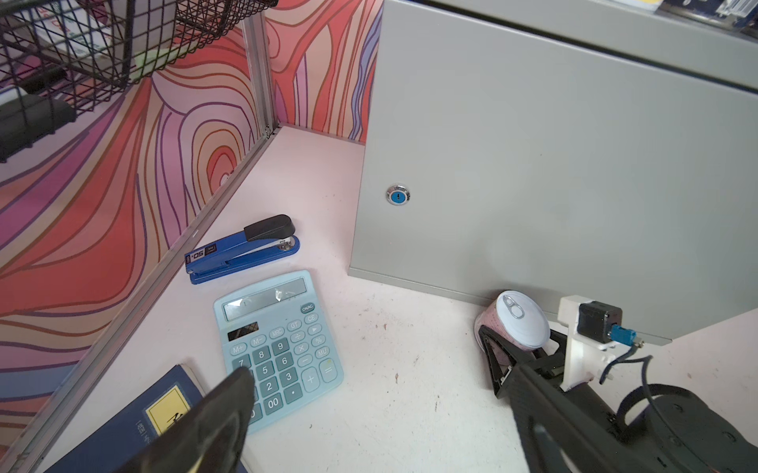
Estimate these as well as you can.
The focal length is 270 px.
Input: Alignment to the dark blue notebook located at (135, 426), two components please: lateral and vertical. In cm, please. Leave out the unit. Positive means right and up.
Output: (-24.0, -18.9)
Input: What advance is still needed to bring the fingertips level with the blue stapler located at (242, 249) in cm? Leave out the unit.
Output: 26.4
Input: What advance is still needed to bring the fingertips level with the pale blue calculator located at (282, 348) in cm? Leave out the unit.
Output: 16.6
Input: Side offset from my fingertips to the pink can located at (521, 321) in cm? Leave out the unit. Count right as positive.
Output: 19.0
Input: How far does the arm still need to advance before the fingertips are even with the dark blue notebook located at (135, 426) in cm? Leave out the unit.
Output: 9.4
Input: Quick one: is the blue stapler located at (242, 249) leftward of the tool tip?
Output: yes
Input: How far sideways must you move the gripper to be aligned with the pale blue calculator located at (282, 348) in cm? Leave out the unit. Positive means right.
Output: -11.6
